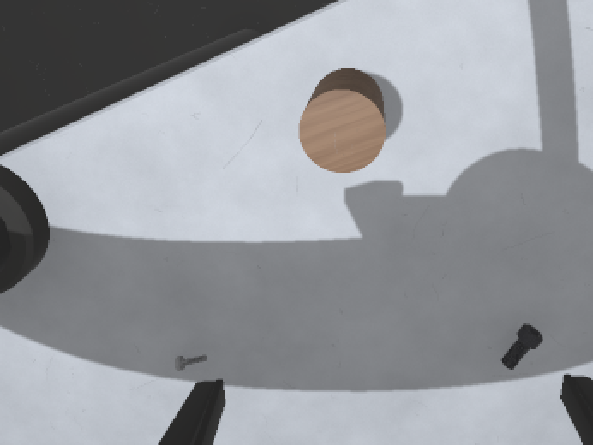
The camera is separated from the bolt at (521, 344) by 35.8cm.
The side-to-side move that centers the gripper on the bolt at (184, 361) is 12.9cm to the left.
Distance from the fingertips to the cylinder at (343, 122): 13.7cm.
Getting the TCP in line with pixel (473, 65) takes 5.8cm to the right and 6.1cm up.
The left/right displacement of the bolt at (521, 344) relative to the tool tip is 9.8cm to the right.
In the gripper's forward direction, the gap from the tips to the bolt at (184, 361) measures 18.9cm.
